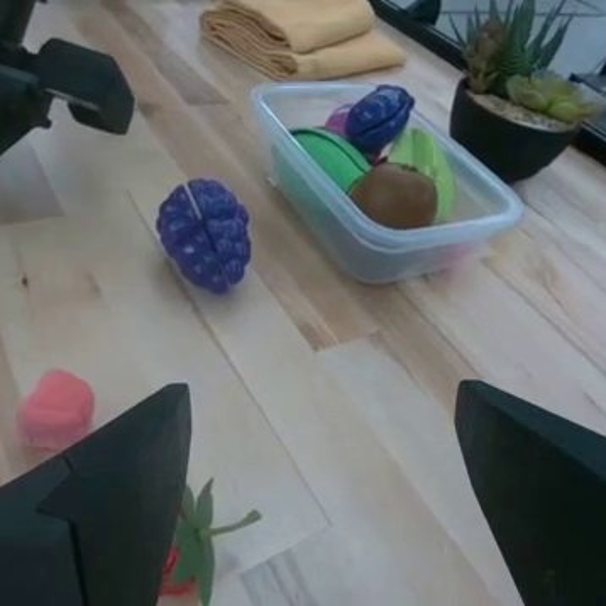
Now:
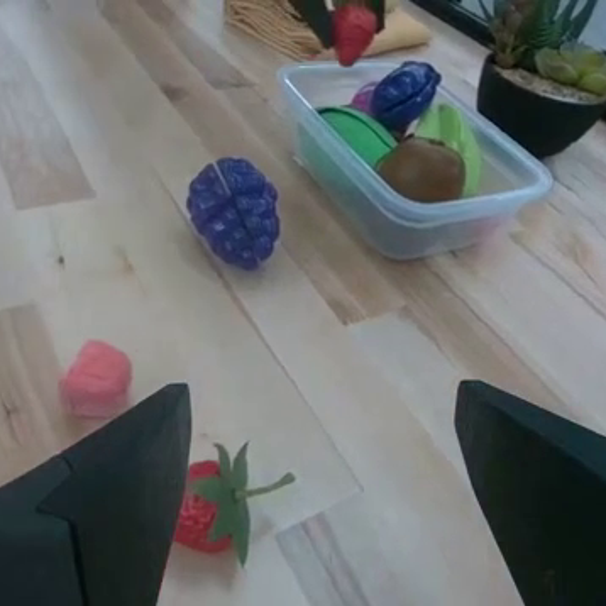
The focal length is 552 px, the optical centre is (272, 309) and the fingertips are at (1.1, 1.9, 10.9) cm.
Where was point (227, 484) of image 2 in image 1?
[190, 523]
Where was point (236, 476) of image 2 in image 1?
[200, 514]
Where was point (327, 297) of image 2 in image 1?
[298, 322]
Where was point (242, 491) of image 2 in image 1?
[207, 530]
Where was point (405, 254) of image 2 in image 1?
[377, 279]
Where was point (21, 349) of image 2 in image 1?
out of view
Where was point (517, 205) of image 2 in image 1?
[488, 232]
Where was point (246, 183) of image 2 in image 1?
[217, 206]
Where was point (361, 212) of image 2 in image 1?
[333, 236]
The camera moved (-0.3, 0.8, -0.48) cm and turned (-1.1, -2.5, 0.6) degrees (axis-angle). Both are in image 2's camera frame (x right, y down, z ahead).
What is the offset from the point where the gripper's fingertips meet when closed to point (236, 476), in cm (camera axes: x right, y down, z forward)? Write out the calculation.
Match in image 1: (200, 514)
Lens distortion: small
With the camera's turn undone = (200, 514) rotated by (1.1, 2.5, -0.6) degrees = (227, 502)
Disparity in y = 502 - 476 = 26 px
Pixels from centre = 502 - 309 = 193 px
Depth = (focal length * move down - pixels from centre * move ahead) / disparity = (552 * 0.8 - 193 * (-0.48)) / 26 = (441.6 - (-92.64)) / 26 = 534.24 / 26 = 20.5 cm
Right of the camera = (x - centre x) * depth / focal length = (236 - 272) * 20.5 / 552 = -1.3 cm
Down from the camera = (y - centre y) * depth / focal length = (476 - 309) * 20.5 / 552 = 6.2 cm
Offset = (right, down, depth) - fingertips = (-1.3, 6.2, 20.5) - (1.1, 1.9, 10.9) = (-2.4, 4.3, 9.6) cm
Between the fingers? no
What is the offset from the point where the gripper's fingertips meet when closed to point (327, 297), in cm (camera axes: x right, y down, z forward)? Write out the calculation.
Match in image 1: (298, 322)
Lens distortion: small
With the camera's turn undone = (298, 322) rotated by (1.1, 2.5, -0.6) degrees = (322, 311)
Disparity in y = 311 - 297 = 14 px
Pixels from centre = 311 - 309 = 2 px
Depth = (focal length * move down - pixels from centre * move ahead) / disparity = (552 * 0.8 - 2 * (-0.48)) / 14 = (441.6 - (-0.96)) / 14 = 442.56 / 14 = 31.6 cm
Right of the camera = (x - centre x) * depth / focal length = (327 - 272) * 31.6 / 552 = 3.1 cm
Down from the camera = (y - centre y) * depth / focal length = (297 - 309) * 31.6 / 552 = -0.7 cm
Offset = (right, down, depth) - fingertips = (3.1, -0.7, 31.6) - (1.1, 1.9, 10.9) = (2.0, -2.6, 20.7) cm
Between the fingers? no
